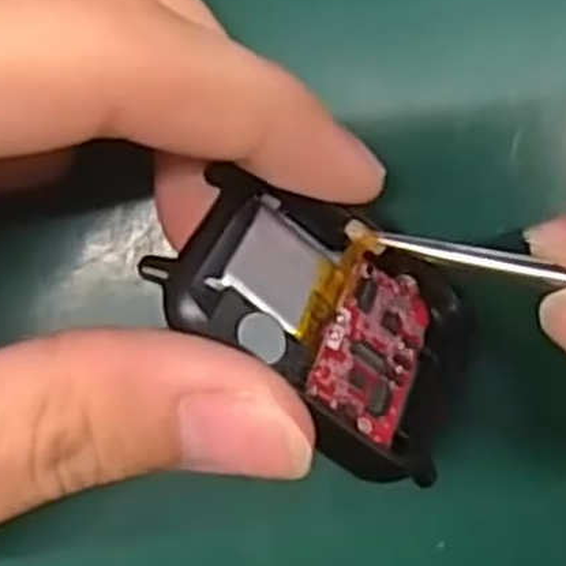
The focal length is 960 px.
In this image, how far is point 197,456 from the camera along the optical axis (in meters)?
0.119

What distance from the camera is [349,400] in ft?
0.429

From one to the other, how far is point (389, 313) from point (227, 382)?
3.7 centimetres

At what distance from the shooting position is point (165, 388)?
0.115m

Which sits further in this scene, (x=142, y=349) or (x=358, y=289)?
(x=358, y=289)

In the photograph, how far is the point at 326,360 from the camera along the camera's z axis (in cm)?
13.2

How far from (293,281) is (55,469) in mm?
42

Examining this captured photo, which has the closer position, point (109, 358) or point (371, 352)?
point (109, 358)

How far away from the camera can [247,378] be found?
0.116 m

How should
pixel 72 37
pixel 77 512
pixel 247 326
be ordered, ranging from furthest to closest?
pixel 77 512 → pixel 247 326 → pixel 72 37

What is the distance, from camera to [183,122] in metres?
0.116

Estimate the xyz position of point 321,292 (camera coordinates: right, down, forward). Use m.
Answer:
(0.006, 0.001, 0.139)

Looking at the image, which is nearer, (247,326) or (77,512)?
(247,326)

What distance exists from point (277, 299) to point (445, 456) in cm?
4.4

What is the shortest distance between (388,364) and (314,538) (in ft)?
0.112

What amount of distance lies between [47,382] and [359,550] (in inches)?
2.55

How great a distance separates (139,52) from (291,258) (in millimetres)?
42

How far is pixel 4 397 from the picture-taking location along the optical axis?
0.113 meters

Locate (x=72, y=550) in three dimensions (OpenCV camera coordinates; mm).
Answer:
(-33, 43, 154)

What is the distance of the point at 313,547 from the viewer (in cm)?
15.3

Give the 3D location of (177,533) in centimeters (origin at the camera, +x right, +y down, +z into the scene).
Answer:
(-1.7, 4.0, 15.3)

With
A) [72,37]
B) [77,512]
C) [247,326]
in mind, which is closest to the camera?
[72,37]

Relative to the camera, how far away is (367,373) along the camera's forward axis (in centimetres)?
13.5
